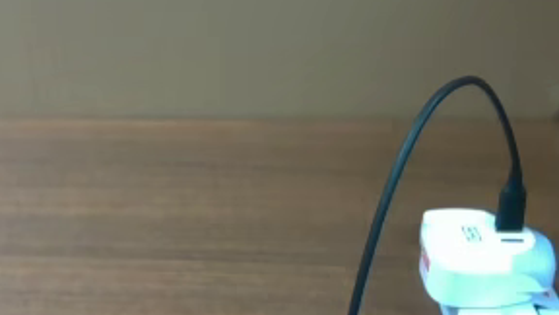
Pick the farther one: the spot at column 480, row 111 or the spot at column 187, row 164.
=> spot at column 480, row 111
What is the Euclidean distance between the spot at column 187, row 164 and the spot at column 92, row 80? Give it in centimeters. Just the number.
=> 15.1
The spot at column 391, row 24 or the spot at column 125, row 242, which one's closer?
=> spot at column 125, row 242
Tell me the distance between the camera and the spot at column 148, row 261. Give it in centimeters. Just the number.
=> 42.0
